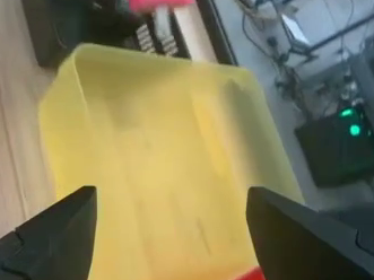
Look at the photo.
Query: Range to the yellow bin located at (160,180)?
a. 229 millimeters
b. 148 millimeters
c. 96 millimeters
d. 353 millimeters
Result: d.
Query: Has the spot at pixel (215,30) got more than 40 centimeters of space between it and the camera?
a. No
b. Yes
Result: b.
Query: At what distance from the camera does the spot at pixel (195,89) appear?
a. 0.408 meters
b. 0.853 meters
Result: a.
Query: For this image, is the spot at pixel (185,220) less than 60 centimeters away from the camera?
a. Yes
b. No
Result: a.
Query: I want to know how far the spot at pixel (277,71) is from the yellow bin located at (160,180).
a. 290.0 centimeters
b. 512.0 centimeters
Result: a.
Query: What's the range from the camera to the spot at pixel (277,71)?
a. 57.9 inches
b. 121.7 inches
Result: b.
